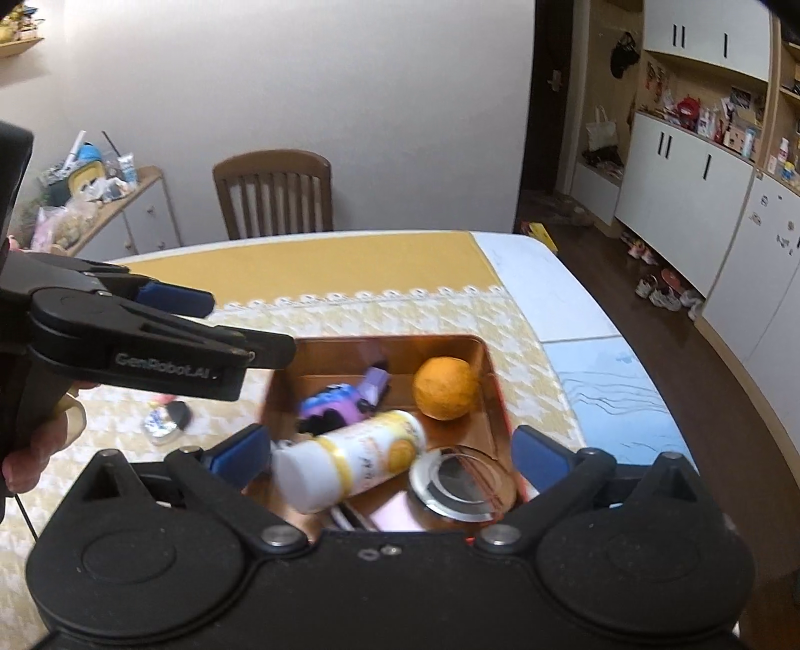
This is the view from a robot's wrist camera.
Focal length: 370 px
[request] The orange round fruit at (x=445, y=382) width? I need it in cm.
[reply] 5.4
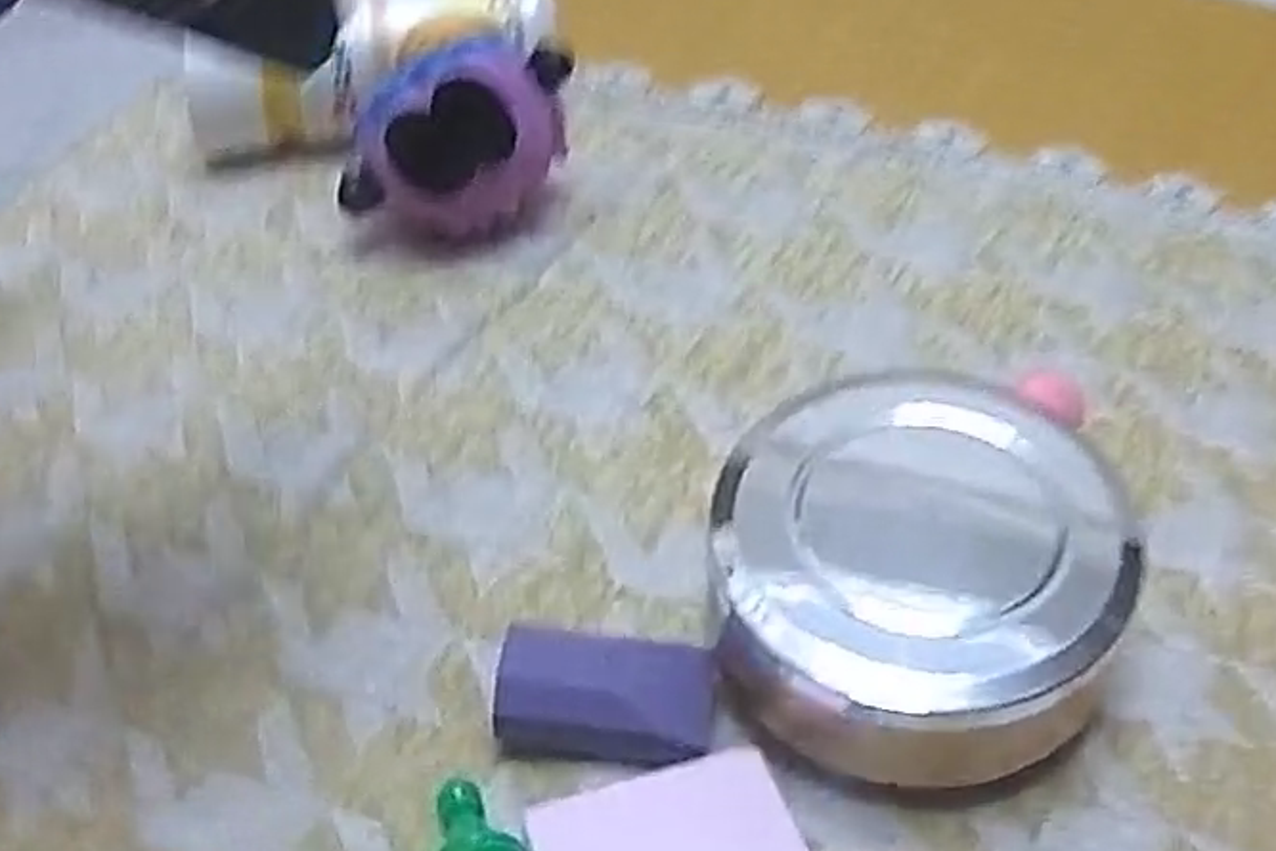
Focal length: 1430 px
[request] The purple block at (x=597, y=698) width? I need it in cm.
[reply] 2.2
